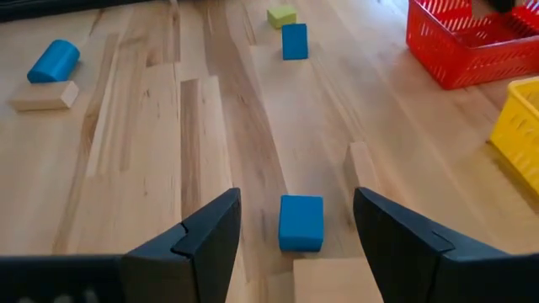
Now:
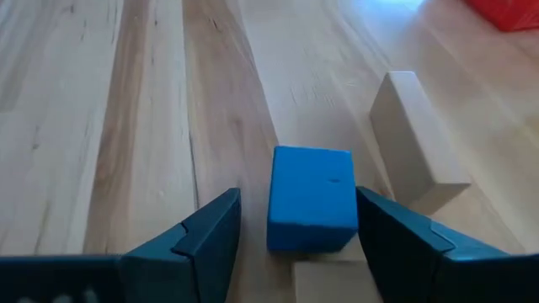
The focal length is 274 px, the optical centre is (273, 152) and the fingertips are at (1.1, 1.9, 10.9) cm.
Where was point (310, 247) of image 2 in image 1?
[302, 249]
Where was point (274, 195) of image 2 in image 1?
[281, 222]
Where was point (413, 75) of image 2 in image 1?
[364, 145]
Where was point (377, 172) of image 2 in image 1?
[345, 204]
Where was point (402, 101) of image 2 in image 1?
[354, 164]
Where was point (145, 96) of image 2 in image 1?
[203, 158]
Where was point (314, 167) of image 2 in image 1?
[302, 207]
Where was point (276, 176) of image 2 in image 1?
[283, 209]
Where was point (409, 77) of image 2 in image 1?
[361, 147]
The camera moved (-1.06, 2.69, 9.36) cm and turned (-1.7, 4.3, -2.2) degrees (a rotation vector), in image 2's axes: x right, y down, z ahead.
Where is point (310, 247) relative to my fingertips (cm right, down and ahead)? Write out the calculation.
In image 1: (302, 249)
Lens distortion: small
Without the rotation = (302, 249) rotated by (1.7, -4.3, 2.2) degrees = (278, 240)
Shift in x = 278 - 310 = -32 px
Pixels from centre = 278 - 273 = 5 px
Depth = (focal length · move right - pixels from centre · move ahead) / shift = (274 · (-1.06) - 5 · 9.36) / (-32) = (-290.44 - 46.8) / (-32) = -337.24 / (-32) = 10.5 cm
Right of the camera = (x - centre x) · depth / focal length = (310 - 273) · 10.5 / 274 = 1.4 cm
Down from the camera = (y - centre y) · depth / focal length = (247 - 152) · 10.5 / 274 = 3.6 cm
Offset = (right, down, depth) - fingertips = (1.4, 3.6, 10.5) - (1.1, 1.9, 10.9) = (0.3, 1.7, -0.4) cm
Between the fingers? maybe
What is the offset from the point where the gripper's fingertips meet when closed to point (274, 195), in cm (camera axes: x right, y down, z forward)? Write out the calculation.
In image 1: (281, 222)
Lens distortion: small
Without the rotation = (281, 222) rotated by (1.7, -4.3, 2.2) degrees = (258, 213)
Shift in y = 213 - 195 = 18 px
Pixels from centre = 213 - 152 = 61 px
Depth = (focal length · move down - pixels from centre · move ahead) / shift = (274 · 2.69 - 61 · 9.36) / 18 = (737.06 - 570.96) / 18 = 166.1 / 18 = 9.2 cm
Right of the camera = (x - centre x) · depth / focal length = (274 - 273) · 9.2 / 274 = 0.0 cm
Down from the camera = (y - centre y) · depth / focal length = (195 - 152) · 9.2 / 274 = 1.4 cm
Offset = (right, down, depth) - fingertips = (0.0, 1.4, 9.2) - (1.1, 1.9, 10.9) = (-1.1, -0.5, -1.7) cm
Between the fingers? yes
